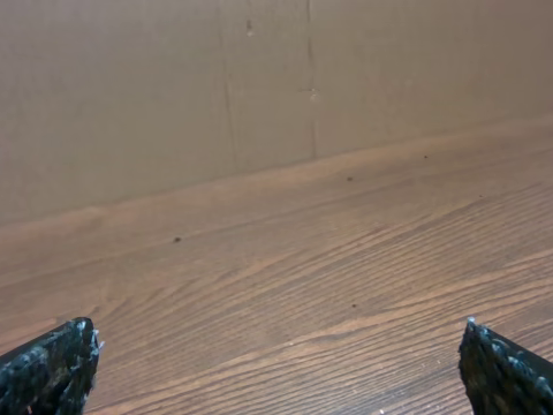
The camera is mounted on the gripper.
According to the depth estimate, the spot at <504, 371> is 77mm from the camera.
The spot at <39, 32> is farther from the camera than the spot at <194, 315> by 128mm.
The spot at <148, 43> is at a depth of 527mm.
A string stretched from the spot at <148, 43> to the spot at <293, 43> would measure 219mm.
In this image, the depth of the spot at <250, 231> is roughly 481mm.
